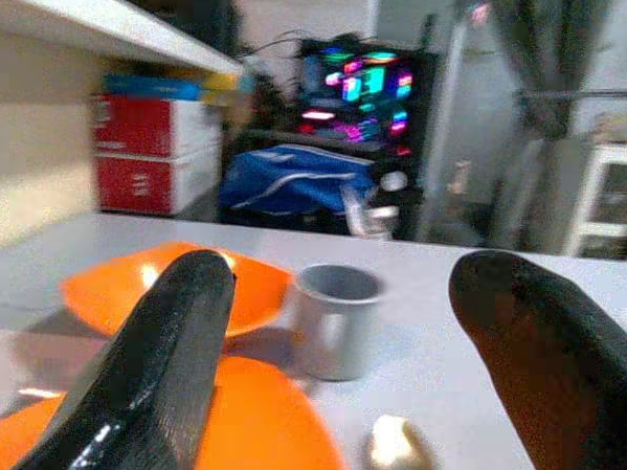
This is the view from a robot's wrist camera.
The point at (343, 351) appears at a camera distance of 13.8 inches.
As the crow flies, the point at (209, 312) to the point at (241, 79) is 38.7 inches.
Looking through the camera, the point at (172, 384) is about 2.4 inches away.
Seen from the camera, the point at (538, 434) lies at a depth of 2.9 inches.
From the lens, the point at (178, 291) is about 2.9 inches away.
